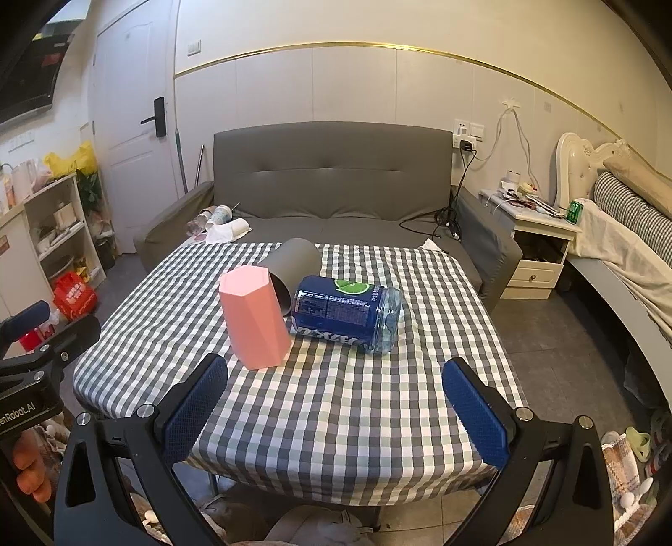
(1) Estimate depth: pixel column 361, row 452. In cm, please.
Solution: 18.4
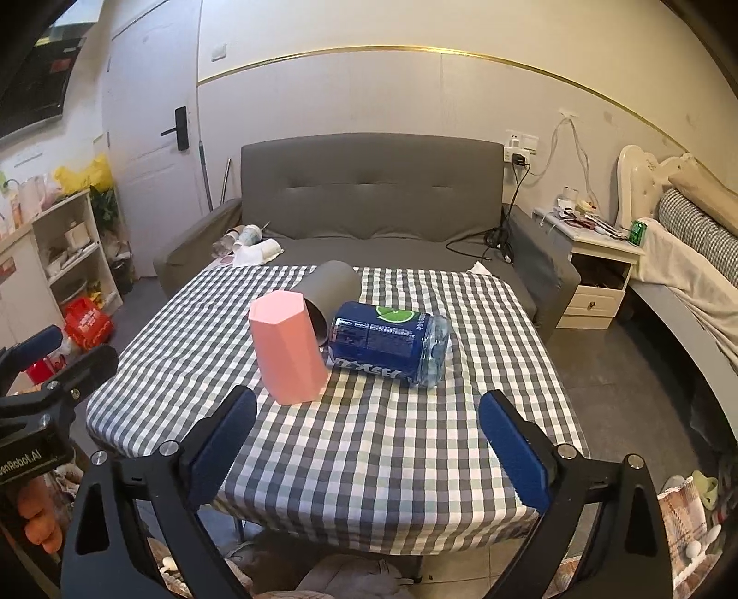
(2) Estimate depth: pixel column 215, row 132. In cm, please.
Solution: 107.5
